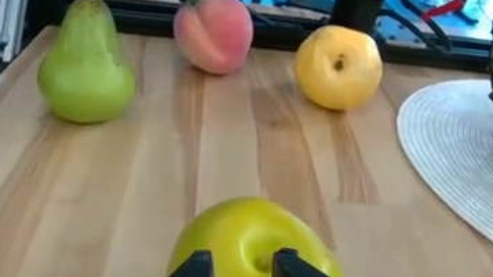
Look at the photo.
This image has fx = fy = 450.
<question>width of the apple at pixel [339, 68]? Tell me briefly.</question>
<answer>Side to side, the width of the apple at pixel [339, 68] is about 7.6 cm.</answer>
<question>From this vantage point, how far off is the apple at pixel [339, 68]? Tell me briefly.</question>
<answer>From the viewpoint of this photo, the apple at pixel [339, 68] is 37.8 cm away.</answer>
